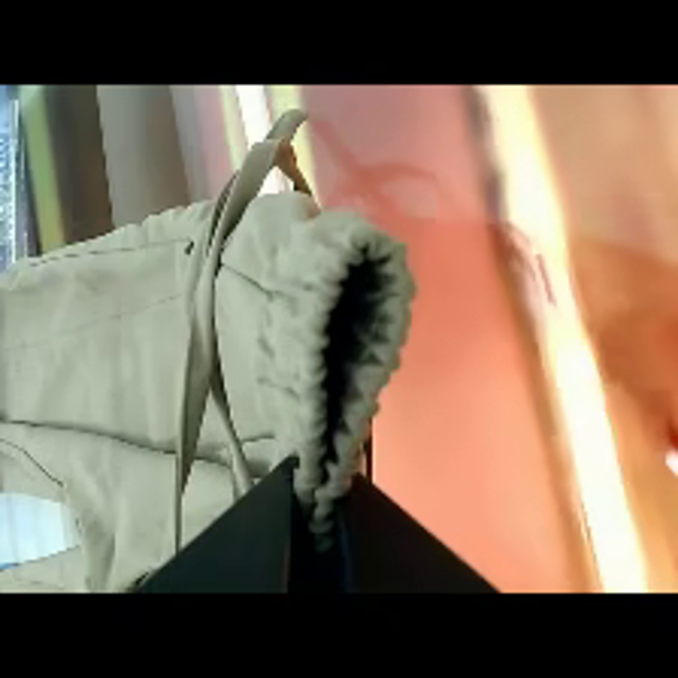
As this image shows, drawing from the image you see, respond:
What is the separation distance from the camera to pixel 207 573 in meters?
0.107

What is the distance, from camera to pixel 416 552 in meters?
0.115

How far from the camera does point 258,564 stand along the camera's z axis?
0.110m

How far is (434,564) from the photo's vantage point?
0.111 metres

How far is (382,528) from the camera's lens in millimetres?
124
